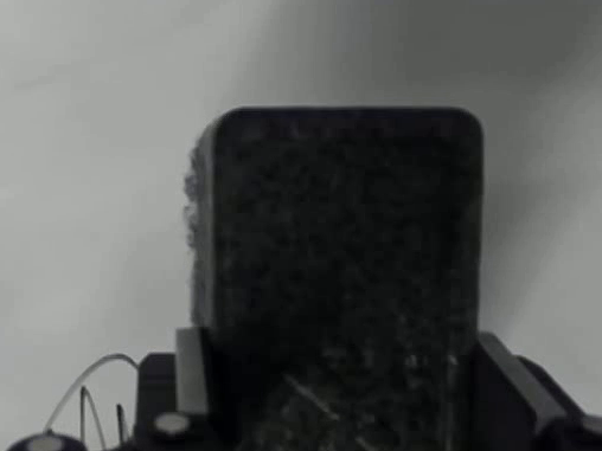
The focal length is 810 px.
Find the depth of point 558,66.
Answer: About 28.1 cm.
How far away does the eraser at 346,232 sit from the point where this was shot?
Answer: About 15.6 cm.
What distance is point 584,153 from the camera at?
Answer: About 27.9 cm.
Any idea how far point 119,269 is from the eraser at 346,232?
Answer: About 9.4 cm.
Is point 119,269 less than 49 cm from the camera? True or false?
Answer: True.
What distance is point 430,252 from the camera at?
Answer: About 15.8 cm.
How far does point 243,185 lie from the point of view of this shot?
Answer: About 15.3 cm.
What's the range from the camera to point 339,96?
Answer: About 25.6 cm.
